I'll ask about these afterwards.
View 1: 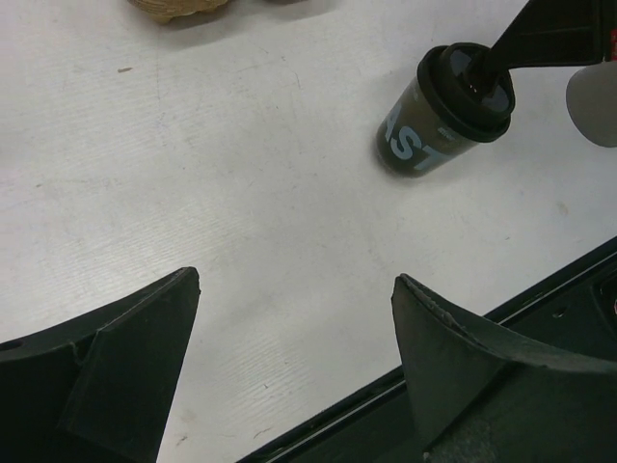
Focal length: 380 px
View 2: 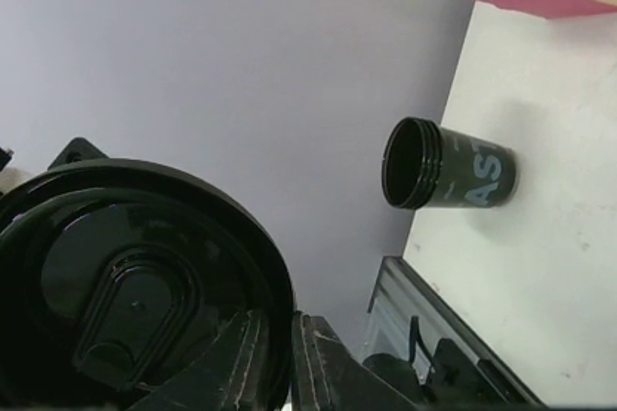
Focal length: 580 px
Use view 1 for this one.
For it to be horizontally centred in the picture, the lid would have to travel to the left.
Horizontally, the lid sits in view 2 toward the left.
